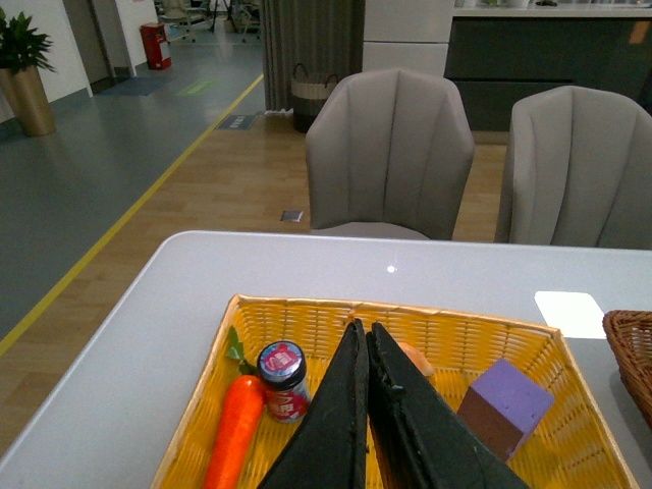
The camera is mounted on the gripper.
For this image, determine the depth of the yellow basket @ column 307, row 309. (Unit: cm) Estimated at 46.9 cm.
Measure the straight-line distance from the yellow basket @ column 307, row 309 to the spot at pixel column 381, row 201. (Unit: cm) I'd say 64.3 cm.
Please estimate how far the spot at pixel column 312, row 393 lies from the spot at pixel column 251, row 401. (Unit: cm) Somewhere around 7.0 cm.
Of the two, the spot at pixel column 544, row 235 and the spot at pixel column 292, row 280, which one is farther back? The spot at pixel column 544, row 235 is deeper.
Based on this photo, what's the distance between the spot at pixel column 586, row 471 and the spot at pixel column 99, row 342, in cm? roughly 56.0 cm
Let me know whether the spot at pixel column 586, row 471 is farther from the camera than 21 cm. yes
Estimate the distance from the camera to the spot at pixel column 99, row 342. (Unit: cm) Approximately 53.2 cm.
